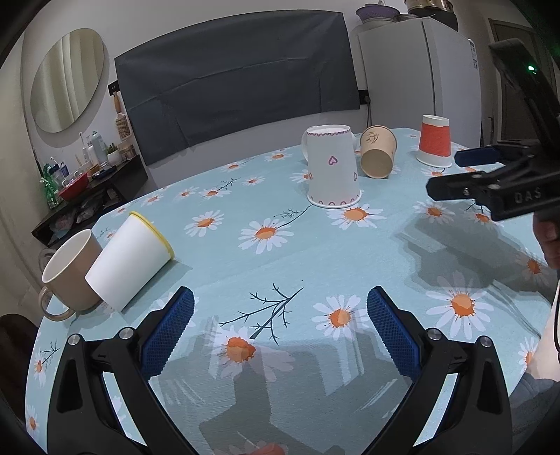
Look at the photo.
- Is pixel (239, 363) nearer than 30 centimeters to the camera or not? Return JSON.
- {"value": true}
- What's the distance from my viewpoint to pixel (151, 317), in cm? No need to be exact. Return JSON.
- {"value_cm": 8}
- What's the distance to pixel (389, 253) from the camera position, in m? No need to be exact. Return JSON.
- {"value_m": 0.18}
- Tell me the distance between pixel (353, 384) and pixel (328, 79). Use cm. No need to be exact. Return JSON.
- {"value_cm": 119}
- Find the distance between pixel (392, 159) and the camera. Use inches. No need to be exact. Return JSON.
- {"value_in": 11}
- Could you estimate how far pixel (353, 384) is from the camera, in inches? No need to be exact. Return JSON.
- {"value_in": 4}
